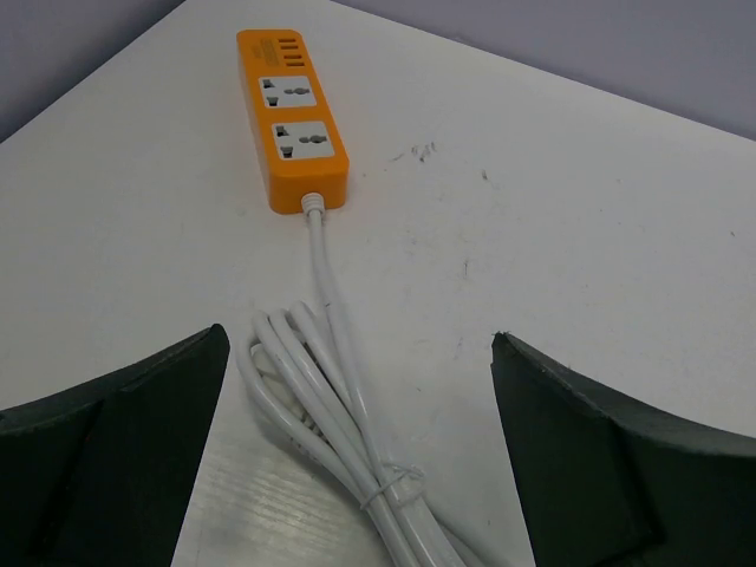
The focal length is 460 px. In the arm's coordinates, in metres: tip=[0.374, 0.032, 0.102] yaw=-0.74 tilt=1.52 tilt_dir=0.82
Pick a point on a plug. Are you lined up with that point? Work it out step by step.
Plug: at (302, 158)
Going straight down, the gripper lands at: (339, 405)
Error right in the image ≈ -0.031 m
Error up in the image ≈ 0.151 m
Image right, in the arm's axes = (cos(yaw), sin(yaw)) = (cos(-0.74), sin(-0.74)) = (0.738, -0.674)
Image up, in the arm's axes = (-sin(yaw), cos(yaw)) = (0.674, 0.738)
Move = error right × image right + error up × image up = -0.031 × (0.738, -0.674) + 0.151 × (0.674, 0.738) = (0.079, 0.132) m
Goal = tip + move = (0.374, 0.032) + (0.079, 0.132) = (0.453, 0.164) m
Length of the move = √(0.079² + 0.132²) = 0.154 m
Lined up (within 0.02 m)? 0.154 ≥ 0.02, so no
